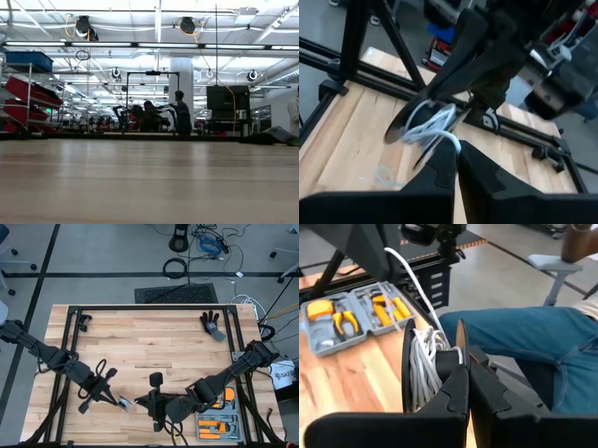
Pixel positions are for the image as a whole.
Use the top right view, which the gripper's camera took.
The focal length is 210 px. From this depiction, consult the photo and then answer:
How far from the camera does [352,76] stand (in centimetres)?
51.1

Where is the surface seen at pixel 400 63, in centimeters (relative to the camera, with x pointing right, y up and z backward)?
(-15.6, 15.7, -66.2)

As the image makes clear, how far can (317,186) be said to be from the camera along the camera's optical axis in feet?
1.09

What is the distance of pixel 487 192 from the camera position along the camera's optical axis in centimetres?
6.2

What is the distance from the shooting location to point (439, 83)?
166 mm

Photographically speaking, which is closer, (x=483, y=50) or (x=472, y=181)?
(x=472, y=181)

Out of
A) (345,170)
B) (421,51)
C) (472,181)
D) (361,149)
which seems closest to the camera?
(472,181)

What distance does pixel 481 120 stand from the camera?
614 millimetres

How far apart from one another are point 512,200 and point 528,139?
0.66 meters

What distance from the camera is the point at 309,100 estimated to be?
4.141 feet

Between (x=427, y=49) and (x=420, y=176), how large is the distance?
226.3cm

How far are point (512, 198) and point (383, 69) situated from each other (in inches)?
22.59

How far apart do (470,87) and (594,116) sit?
2.14 m

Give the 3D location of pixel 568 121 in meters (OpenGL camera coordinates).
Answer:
(1.522, -0.123, -2.733)

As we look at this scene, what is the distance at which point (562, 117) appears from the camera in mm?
2766

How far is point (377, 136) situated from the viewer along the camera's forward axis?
1.469 ft

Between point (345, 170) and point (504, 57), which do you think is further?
point (345, 170)
